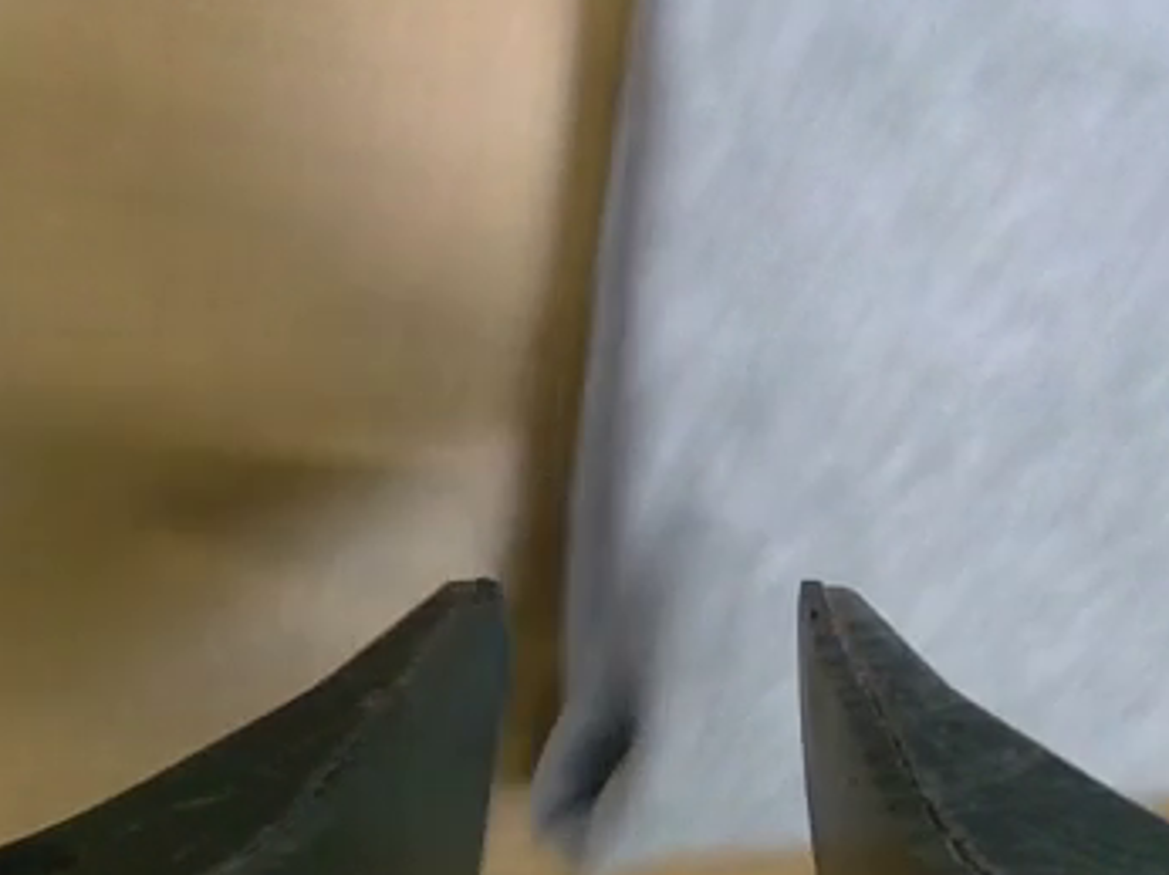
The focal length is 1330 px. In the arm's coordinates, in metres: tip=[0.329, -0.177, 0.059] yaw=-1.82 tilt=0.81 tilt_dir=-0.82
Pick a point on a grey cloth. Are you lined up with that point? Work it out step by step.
Grey cloth: pixel (1153, 15)
Going straight down, the gripper lands at: (516, 524)
Gap right in the image ~ 0.110 m
Gap up in the image ~ 0.071 m
Image right, in the arm's axes = (cos(yaw), sin(yaw)) = (cos(-1.82), sin(-1.82)) = (-0.247, -0.969)
Image up, in the arm's axes = (-sin(yaw), cos(yaw)) = (0.969, -0.247)
Move = gap right * image right + gap up * image up = 0.110 * (-0.247, -0.969) + 0.071 * (0.969, -0.247) = (0.042, -0.124) m
Target = tip + move = (0.329, -0.177) + (0.042, -0.124) = (0.371, -0.301) m
Distance to move = sqrt(0.042**2 + (-0.124)**2) = 0.131 m
Lined up (within 0.02 m)? 0.131 >= 0.02, so no
